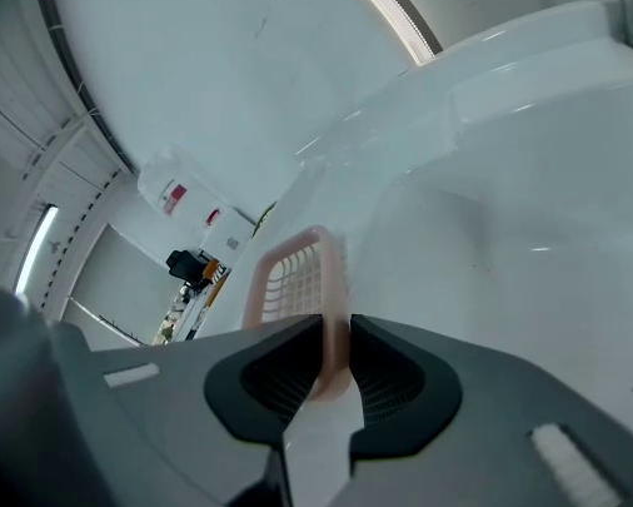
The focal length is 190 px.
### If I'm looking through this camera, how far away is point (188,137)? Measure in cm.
The camera is 58.8 cm from point (188,137).

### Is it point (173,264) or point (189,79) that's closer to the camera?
Point (189,79), by the look of it.

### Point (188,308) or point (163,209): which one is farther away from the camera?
It's point (188,308).

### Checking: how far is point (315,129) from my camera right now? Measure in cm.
Approximately 31.2 cm.

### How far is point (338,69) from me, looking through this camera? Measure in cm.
Maybe 19.2 cm.

